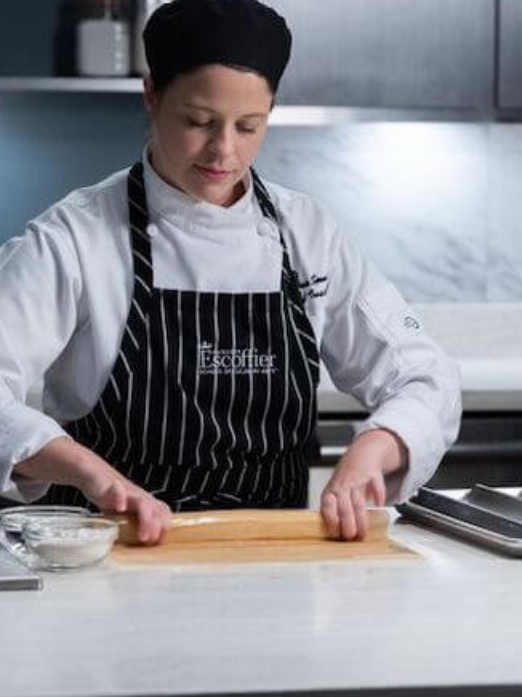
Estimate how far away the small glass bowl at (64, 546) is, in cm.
216.2
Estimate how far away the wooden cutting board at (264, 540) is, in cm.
232.4
